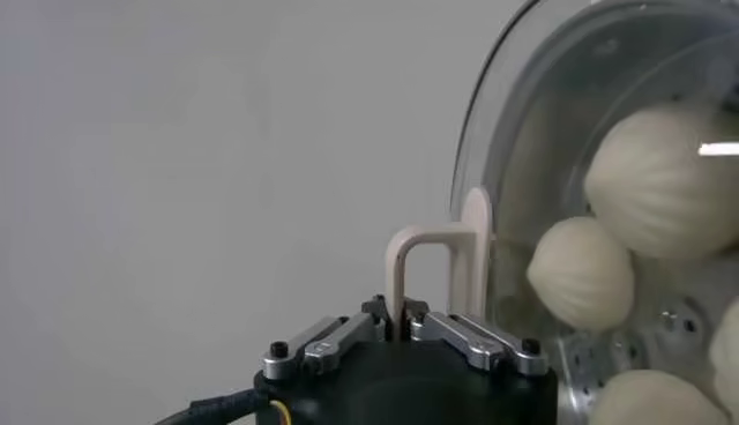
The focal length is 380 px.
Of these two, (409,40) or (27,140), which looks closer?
(409,40)

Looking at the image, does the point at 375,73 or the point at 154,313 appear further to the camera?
the point at 154,313

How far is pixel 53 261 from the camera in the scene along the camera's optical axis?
1.842 feet

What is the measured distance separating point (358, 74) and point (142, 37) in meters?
0.310

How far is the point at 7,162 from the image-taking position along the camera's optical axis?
0.559 meters

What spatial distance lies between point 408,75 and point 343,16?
115 mm

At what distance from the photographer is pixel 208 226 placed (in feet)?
1.771

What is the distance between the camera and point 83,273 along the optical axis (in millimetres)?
560

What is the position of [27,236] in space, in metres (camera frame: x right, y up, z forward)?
(-0.510, -0.026, 0.562)

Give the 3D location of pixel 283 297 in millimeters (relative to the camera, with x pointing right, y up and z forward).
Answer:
(-122, -111, 539)

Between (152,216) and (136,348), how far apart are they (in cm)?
19.9

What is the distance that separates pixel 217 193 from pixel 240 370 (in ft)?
0.845

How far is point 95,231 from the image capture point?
55.5cm

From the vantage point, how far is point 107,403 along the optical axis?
1.871 ft

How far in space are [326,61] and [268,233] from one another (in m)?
0.246

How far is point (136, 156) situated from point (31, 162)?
0.544 feet

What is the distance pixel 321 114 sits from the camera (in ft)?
1.687

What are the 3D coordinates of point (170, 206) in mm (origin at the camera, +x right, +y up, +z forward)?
(-286, 18, 543)

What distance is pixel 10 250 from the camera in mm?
565

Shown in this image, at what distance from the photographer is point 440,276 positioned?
0.533 m

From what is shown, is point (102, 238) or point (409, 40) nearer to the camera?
point (409, 40)
